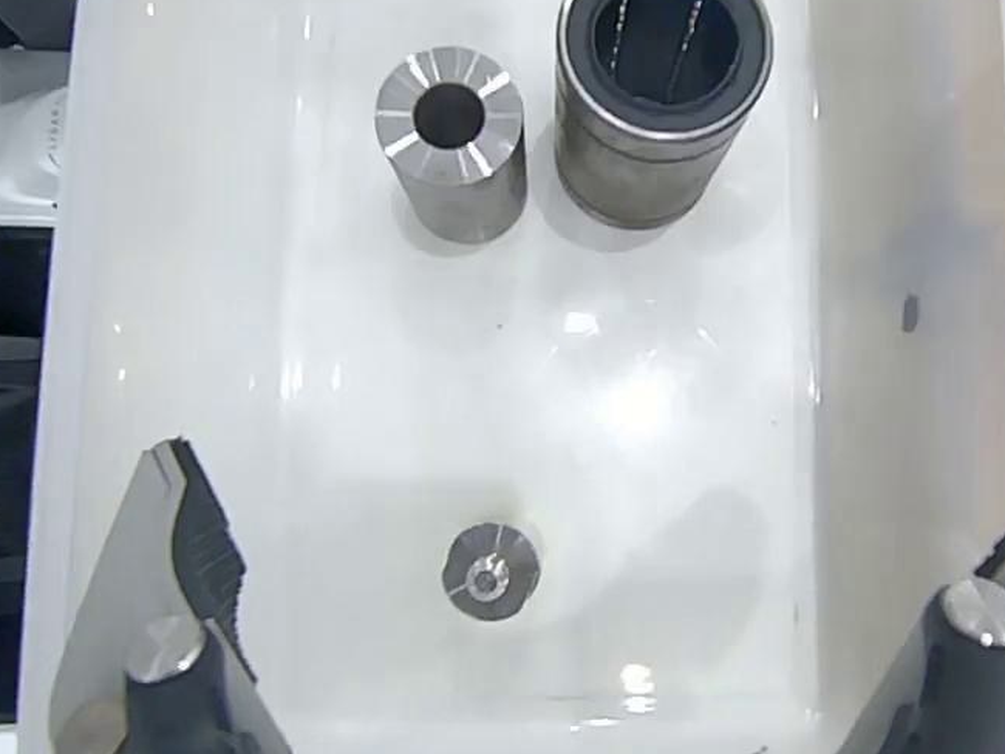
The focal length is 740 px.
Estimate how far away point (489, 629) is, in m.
0.232
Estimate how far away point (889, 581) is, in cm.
20.2
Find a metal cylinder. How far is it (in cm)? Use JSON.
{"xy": [664, 34], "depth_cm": 19.5}
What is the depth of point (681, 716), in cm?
23.4
